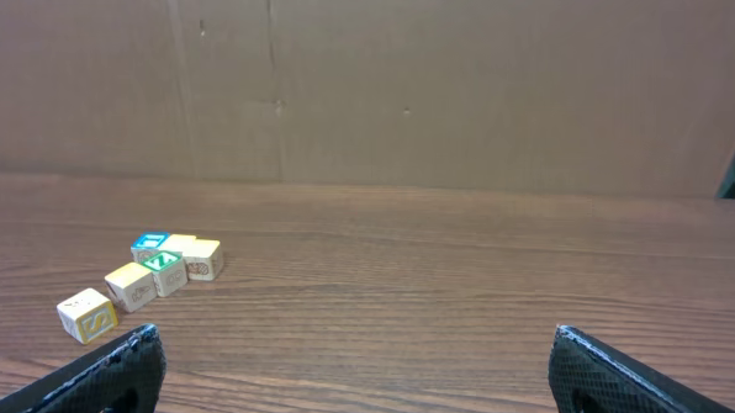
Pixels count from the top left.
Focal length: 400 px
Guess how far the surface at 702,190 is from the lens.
60.2 centimeters.
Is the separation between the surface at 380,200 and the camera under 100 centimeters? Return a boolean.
True
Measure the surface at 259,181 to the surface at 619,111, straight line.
53.9 centimeters.
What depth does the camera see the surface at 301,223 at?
52.2 centimeters.
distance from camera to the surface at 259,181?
64.4 centimeters.
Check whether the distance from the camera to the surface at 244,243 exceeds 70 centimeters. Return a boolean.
False
